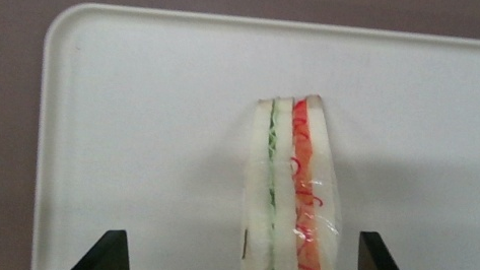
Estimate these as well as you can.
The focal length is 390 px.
**How should I move, left or right, to get my gripper in line with the tray @ (150, 127)? Tell me briefly. If it isn't there, say 'can't see it'.**
Left!

